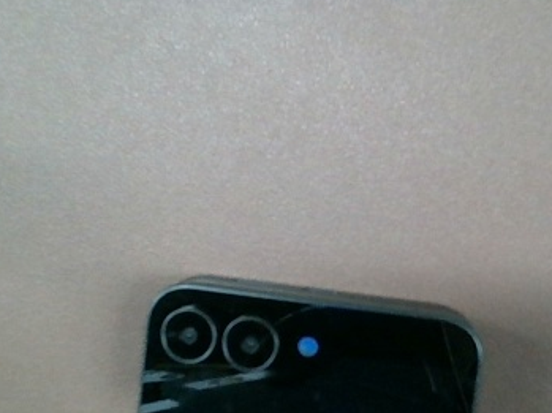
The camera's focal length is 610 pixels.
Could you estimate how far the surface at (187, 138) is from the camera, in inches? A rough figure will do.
about 6in
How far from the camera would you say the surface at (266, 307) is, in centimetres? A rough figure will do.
about 13cm
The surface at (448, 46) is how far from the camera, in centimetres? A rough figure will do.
about 14cm
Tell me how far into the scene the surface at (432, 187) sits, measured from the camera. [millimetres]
about 137mm
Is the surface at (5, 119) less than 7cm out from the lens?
no
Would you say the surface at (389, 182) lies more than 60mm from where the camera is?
yes
